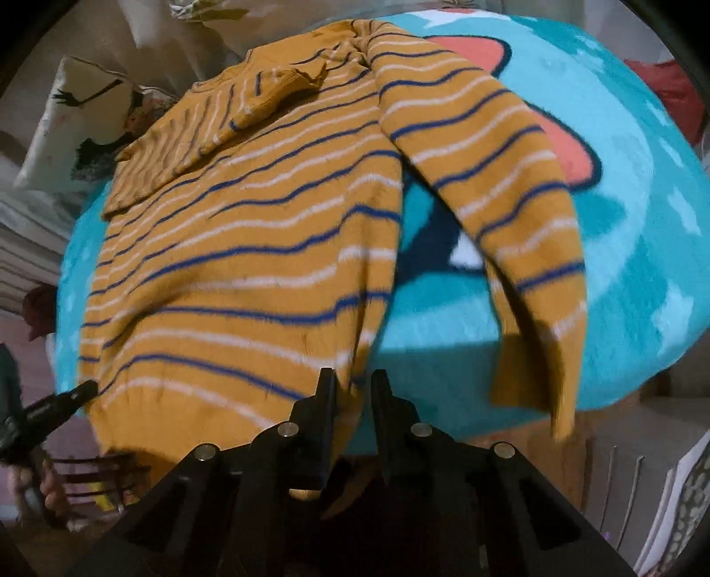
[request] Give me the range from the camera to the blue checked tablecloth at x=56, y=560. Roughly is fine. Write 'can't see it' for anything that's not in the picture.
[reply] can't see it
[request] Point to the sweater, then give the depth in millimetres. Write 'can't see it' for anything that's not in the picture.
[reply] x=249, y=249, 168 millimetres
